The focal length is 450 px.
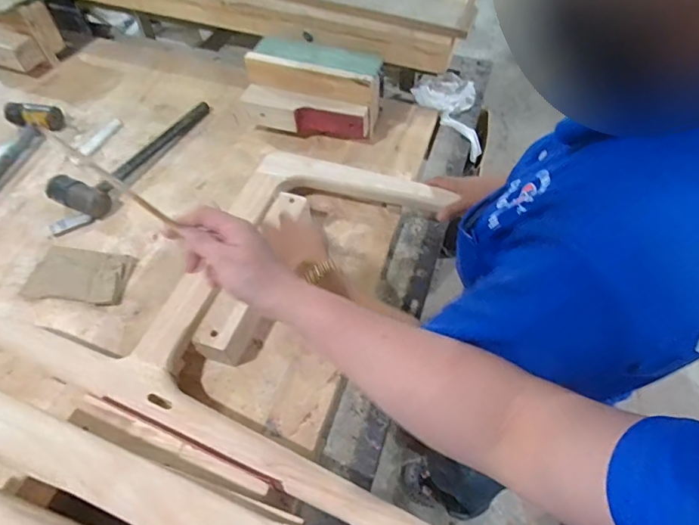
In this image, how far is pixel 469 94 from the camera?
0.96 metres

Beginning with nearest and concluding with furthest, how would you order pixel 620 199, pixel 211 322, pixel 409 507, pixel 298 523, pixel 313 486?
1. pixel 620 199
2. pixel 298 523
3. pixel 313 486
4. pixel 211 322
5. pixel 409 507

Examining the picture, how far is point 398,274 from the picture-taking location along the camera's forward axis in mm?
749

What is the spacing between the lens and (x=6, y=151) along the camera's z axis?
0.91m

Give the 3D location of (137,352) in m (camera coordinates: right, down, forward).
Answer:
(-0.271, 0.115, 0.613)

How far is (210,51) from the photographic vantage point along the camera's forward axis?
3.550 ft

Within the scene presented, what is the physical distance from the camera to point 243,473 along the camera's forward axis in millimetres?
514

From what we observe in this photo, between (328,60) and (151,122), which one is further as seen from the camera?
(151,122)

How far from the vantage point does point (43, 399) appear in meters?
0.65

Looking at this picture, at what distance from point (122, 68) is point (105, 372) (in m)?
0.76

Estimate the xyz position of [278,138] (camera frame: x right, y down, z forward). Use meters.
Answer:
(-0.138, -0.246, 0.915)

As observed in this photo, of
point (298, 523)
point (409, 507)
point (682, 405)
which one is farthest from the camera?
point (682, 405)

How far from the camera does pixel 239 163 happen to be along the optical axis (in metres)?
0.89

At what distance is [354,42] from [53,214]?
618 mm

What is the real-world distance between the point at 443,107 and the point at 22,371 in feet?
2.78

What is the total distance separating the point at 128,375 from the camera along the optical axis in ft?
1.96

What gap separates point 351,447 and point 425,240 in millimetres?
363

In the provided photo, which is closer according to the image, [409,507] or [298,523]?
[298,523]

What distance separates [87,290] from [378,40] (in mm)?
652

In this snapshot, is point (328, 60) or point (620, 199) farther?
point (328, 60)

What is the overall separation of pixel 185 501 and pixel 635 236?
0.45 m

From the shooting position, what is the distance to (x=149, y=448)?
53.2 cm

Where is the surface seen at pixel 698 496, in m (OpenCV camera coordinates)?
(0.154, 0.103, 0.187)
